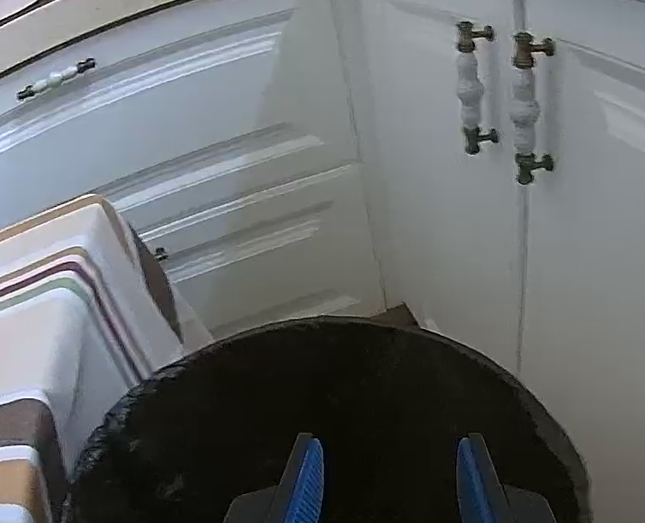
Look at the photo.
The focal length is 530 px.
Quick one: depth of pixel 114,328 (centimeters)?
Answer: 34.6 cm.
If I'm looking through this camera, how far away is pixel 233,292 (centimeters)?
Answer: 89.5 cm.
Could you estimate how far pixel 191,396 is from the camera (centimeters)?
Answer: 32.3 cm.
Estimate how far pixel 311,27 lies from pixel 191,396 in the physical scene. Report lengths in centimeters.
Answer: 56.0 cm.
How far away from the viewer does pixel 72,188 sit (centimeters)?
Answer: 72.1 cm.
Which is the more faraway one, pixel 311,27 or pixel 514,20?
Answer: Pixel 311,27.
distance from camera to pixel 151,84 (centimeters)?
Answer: 68.1 cm.
